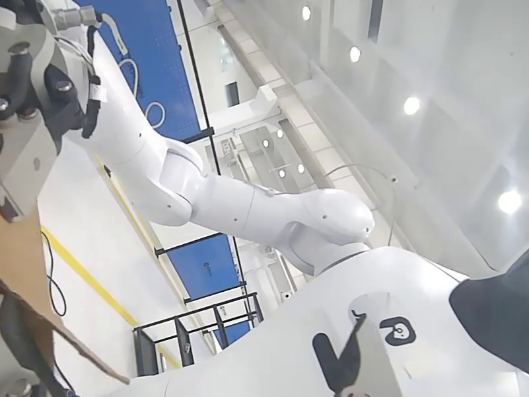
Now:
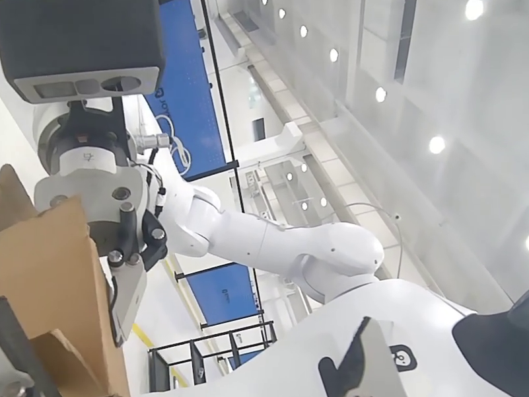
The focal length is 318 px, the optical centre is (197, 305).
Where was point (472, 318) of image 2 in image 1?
[467, 284]
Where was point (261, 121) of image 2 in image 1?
[234, 85]
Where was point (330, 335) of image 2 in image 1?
[323, 310]
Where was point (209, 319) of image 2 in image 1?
[192, 294]
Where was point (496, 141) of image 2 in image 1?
[471, 100]
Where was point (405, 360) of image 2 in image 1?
[403, 333]
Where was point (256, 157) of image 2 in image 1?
[231, 123]
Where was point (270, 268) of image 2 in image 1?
[256, 237]
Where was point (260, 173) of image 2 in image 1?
[236, 140]
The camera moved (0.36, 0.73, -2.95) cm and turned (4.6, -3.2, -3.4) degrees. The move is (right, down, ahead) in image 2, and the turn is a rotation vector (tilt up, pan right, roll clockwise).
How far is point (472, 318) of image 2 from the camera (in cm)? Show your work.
In image 1: (467, 284)
Lens distortion: too large to triangulate
Estimated depth ~ 37.8 cm
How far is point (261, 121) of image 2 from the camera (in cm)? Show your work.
In image 1: (234, 85)
Lens distortion: too large to triangulate
Estimated depth ~ 594.6 cm
